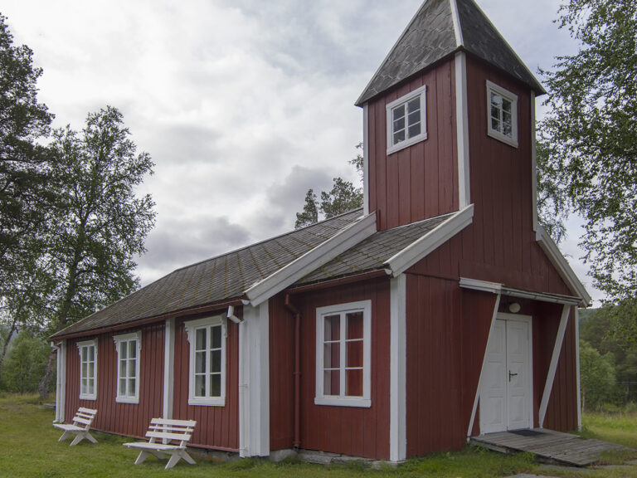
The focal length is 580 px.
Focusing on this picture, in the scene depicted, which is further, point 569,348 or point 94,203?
point 94,203

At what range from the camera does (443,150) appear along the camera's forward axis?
942 centimetres

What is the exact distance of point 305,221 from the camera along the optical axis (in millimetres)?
31992

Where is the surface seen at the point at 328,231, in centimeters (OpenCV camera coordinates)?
(18, -13, 1106)

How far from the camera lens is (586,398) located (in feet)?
154

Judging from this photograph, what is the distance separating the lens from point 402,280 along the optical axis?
7.74 m

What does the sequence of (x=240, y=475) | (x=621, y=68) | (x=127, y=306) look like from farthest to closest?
(x=127, y=306) → (x=621, y=68) → (x=240, y=475)

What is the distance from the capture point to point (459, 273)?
8655mm

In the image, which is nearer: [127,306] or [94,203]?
[127,306]

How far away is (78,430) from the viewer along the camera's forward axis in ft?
38.0

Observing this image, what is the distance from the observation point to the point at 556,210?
59.7ft

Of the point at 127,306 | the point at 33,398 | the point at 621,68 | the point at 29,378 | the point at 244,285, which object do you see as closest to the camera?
the point at 244,285

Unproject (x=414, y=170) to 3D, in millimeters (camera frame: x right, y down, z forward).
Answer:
(1611, -1152, 9886)

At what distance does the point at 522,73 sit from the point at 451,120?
2268mm

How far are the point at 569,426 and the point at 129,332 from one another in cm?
888

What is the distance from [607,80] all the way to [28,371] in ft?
188

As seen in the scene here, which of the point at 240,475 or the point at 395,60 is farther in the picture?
the point at 395,60

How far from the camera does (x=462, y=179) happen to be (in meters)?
9.10

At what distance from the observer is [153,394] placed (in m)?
11.5

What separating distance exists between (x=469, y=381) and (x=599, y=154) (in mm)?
6044

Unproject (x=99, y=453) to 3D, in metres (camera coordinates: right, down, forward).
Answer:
(-3.89, 3.80, 10.26)

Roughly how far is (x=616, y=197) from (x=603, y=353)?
1973 inches

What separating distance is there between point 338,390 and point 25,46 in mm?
18794
